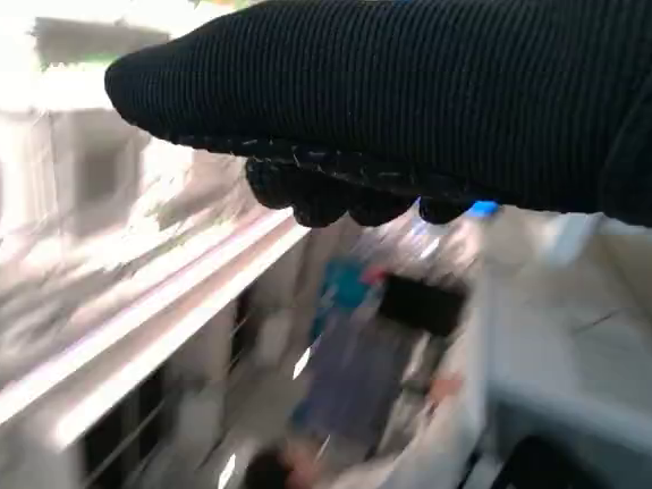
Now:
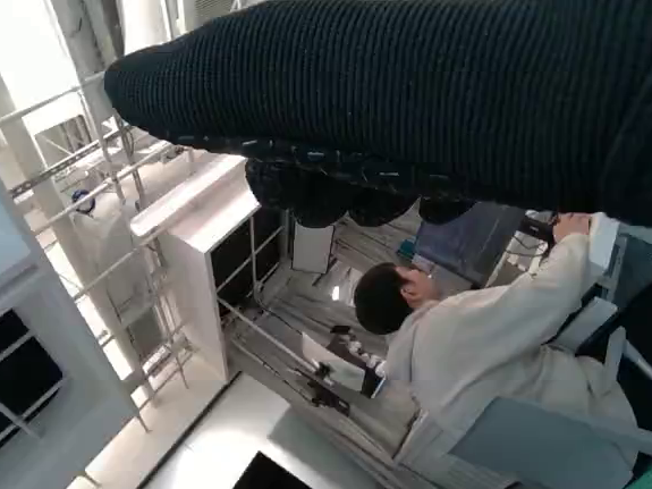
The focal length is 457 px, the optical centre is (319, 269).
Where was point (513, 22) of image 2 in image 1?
on the gripper
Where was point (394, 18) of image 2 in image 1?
on the gripper
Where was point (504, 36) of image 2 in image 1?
on the gripper
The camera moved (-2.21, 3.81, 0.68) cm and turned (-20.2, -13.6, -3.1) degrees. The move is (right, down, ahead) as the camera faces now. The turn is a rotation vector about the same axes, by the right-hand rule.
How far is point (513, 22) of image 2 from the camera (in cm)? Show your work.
Same point in image 1: it moves with the camera, so can't triangulate
Depth by eye ≈ 5.6 cm
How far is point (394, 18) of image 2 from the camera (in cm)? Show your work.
Same point in image 1: it moves with the camera, so can't triangulate
Depth by eye ≈ 6.2 cm
